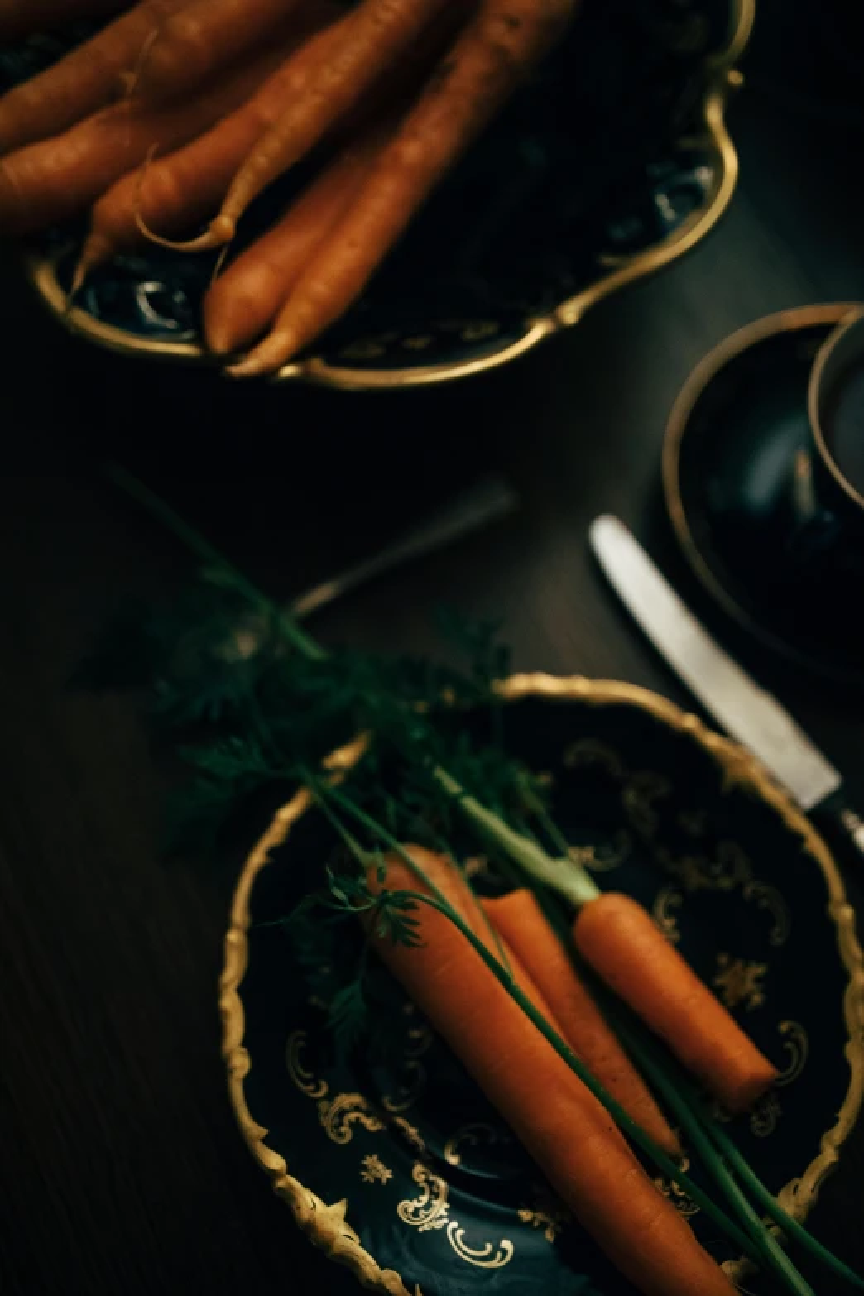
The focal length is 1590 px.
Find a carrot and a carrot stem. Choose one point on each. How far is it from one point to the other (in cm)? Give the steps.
Carrot: pixel (575, 1008), depth ≈ 46.3 cm
Carrot stem: pixel (538, 1017), depth ≈ 42.3 cm
Gap in the image plane ≈ 1.5 cm
Depth gap = 46.3 - 42.3 = 4.0 cm
Straight-line distance = sqrt(gap in the image plane^2 + depth gap^2) = sqrt(1.5^2 + 4.0^2) = 4.3 cm
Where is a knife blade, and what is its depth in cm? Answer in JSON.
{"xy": [719, 677], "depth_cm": 51.0}
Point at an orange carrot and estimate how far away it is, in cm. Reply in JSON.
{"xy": [196, 164], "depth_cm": 48.5}
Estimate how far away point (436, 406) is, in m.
0.560
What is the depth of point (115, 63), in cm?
49.1
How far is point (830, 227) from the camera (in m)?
0.589
